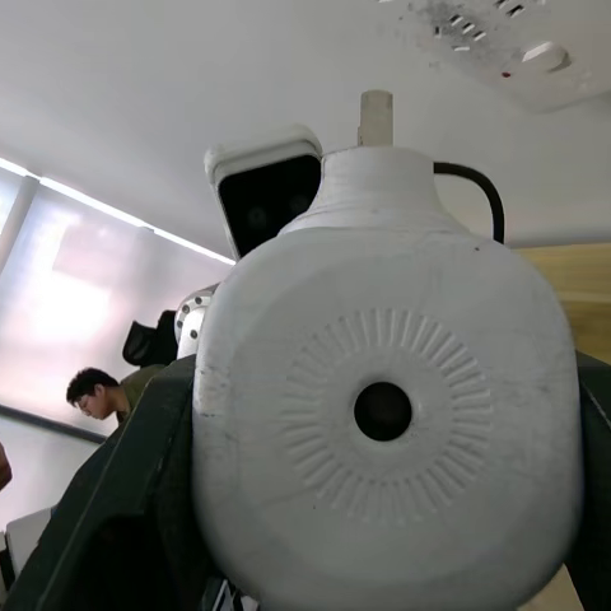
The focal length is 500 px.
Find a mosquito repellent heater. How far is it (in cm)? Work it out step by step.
Location: (383, 419)
Endpoints: (196, 369), (575, 369)
Apparent span = 575 - 196 = 379 px
Real span ≈ 5.5 cm
Distance from the camera = focal length * real span / apparent span = 500 * 5.5 / 379 = 7.3 cm
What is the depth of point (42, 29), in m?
0.494
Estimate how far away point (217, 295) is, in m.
0.075
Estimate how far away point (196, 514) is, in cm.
7.0
